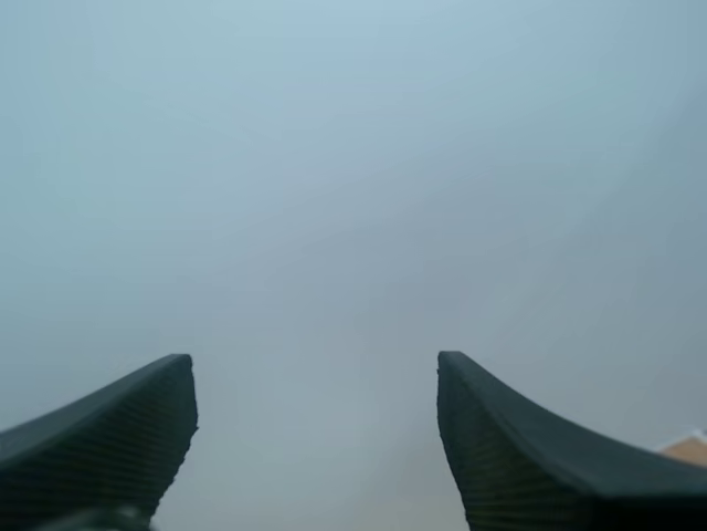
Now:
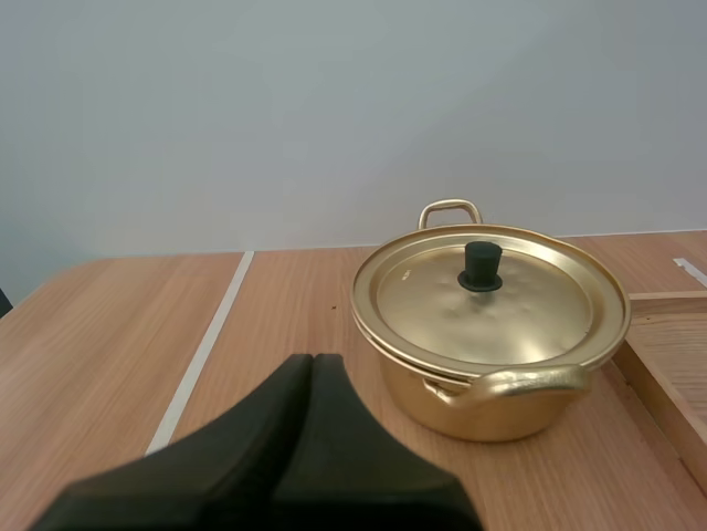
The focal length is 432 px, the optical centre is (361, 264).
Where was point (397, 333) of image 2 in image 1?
out of view
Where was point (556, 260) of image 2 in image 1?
out of view
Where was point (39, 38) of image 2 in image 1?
out of view
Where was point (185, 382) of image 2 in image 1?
out of view
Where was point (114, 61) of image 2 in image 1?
out of view
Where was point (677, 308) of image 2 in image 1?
out of view
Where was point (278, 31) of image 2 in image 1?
[215, 465]
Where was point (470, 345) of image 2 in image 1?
out of view
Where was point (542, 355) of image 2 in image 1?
out of view
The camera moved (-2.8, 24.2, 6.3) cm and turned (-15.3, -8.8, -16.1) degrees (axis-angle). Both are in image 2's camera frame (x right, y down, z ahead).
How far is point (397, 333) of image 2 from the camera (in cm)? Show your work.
In image 1: out of view, so can't triangulate
Estimated depth ≈ 24.9 cm
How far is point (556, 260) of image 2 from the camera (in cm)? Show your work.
In image 1: out of view, so can't triangulate
Estimated depth ≈ 30.0 cm
